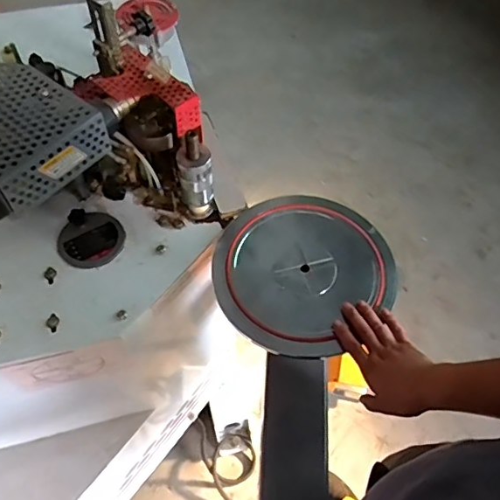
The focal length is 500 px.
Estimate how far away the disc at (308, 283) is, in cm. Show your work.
Opposite edges: (212, 276), (397, 276)
Physical span ≈ 29.8 cm
Span in pixels = 397 - 212 = 185 px
Depth = focal length · physical span / span in pixels = 500 · 29.8 / 185 = 80.5 cm
